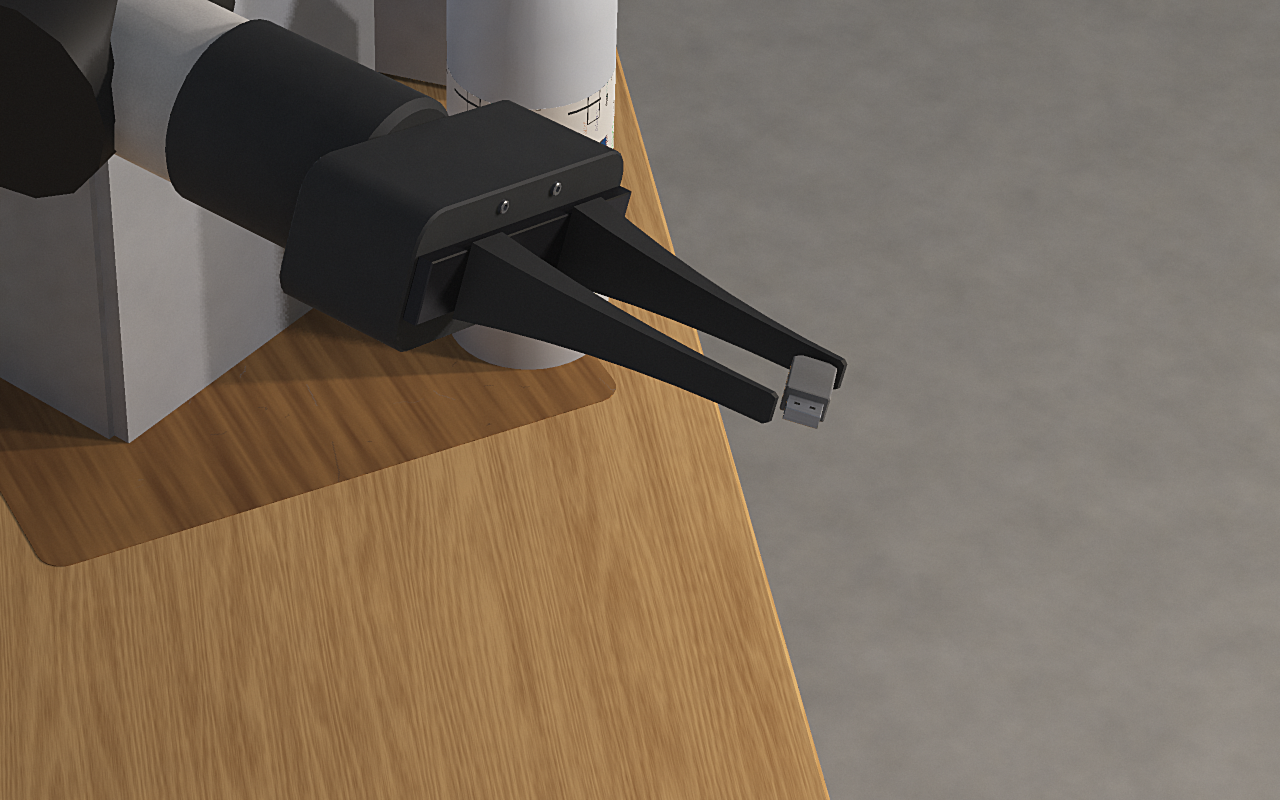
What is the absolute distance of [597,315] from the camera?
1.287 m

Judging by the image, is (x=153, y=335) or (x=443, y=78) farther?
(x=443, y=78)

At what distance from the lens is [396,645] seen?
167.1 centimetres

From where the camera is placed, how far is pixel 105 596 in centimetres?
168.9

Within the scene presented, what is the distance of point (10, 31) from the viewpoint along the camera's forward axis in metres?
1.361

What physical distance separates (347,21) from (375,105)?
0.437m

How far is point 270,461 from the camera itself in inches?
69.26

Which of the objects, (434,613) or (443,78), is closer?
(434,613)

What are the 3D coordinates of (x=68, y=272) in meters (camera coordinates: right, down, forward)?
(-0.253, -0.056, 1.718)

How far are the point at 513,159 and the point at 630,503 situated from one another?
1.404 feet

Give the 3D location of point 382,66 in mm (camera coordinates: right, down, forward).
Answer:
(-132, -170, 1984)

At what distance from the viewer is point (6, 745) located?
161.9 centimetres

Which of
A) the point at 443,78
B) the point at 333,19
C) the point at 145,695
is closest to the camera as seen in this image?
the point at 145,695

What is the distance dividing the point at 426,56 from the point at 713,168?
1453mm

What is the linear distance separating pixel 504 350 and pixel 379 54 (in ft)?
0.787

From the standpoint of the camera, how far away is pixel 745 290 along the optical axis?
328.4 centimetres

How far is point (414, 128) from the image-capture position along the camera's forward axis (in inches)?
52.82

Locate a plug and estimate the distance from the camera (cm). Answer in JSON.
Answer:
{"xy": [807, 391], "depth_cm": 128.0}
